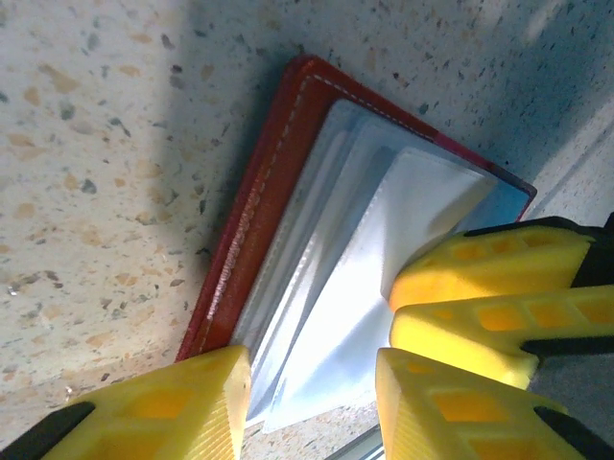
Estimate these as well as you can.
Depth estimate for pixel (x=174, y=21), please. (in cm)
Roughly 5.6 cm.
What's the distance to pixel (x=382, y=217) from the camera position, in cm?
10.1 cm.
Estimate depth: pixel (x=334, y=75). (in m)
I'd estimate 0.071 m.
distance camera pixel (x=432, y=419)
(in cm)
I'd say 5.9 cm.
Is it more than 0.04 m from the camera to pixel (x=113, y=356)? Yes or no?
Yes
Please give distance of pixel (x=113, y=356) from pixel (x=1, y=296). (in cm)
Estimated: 2.7 cm.
